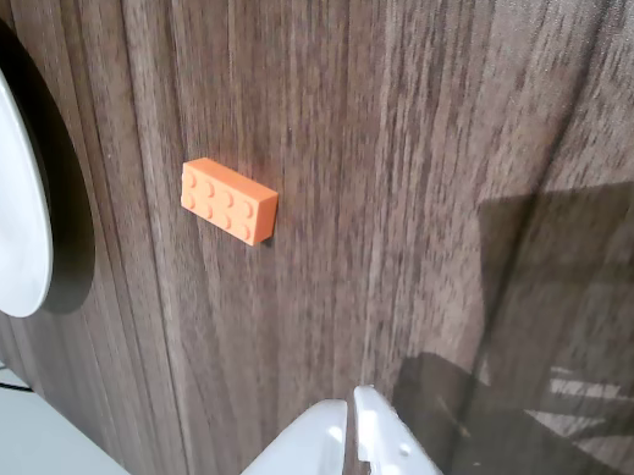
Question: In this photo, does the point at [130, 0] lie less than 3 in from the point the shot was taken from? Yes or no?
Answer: No.

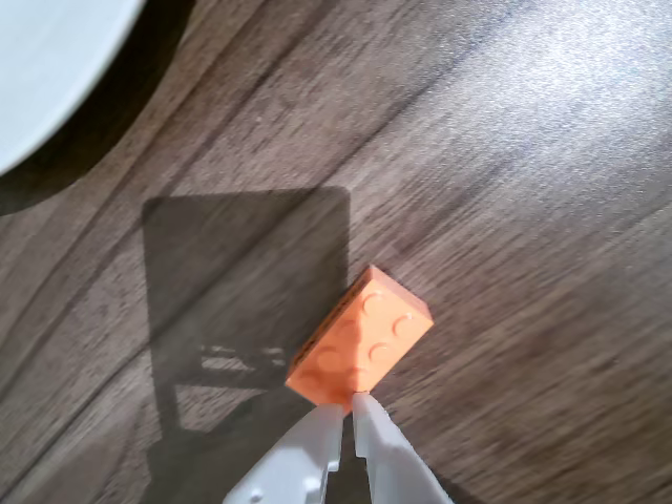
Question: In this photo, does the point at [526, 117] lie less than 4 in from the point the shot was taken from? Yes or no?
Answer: Yes.

